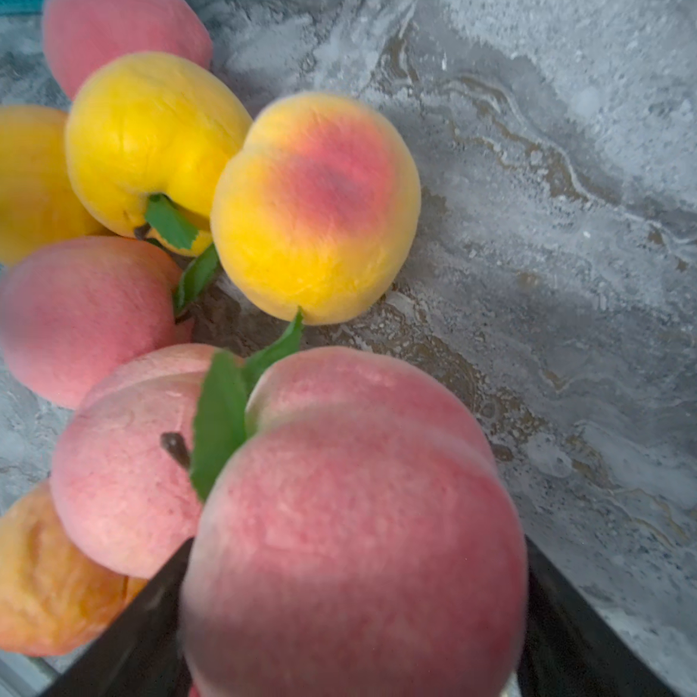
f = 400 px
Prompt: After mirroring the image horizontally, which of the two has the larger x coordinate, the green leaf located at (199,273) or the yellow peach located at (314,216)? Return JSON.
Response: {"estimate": "the green leaf"}

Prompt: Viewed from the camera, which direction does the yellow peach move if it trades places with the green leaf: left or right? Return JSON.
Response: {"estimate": "left"}

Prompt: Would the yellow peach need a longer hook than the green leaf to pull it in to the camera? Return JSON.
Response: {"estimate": "no"}

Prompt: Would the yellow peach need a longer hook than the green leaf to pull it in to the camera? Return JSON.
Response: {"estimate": "no"}

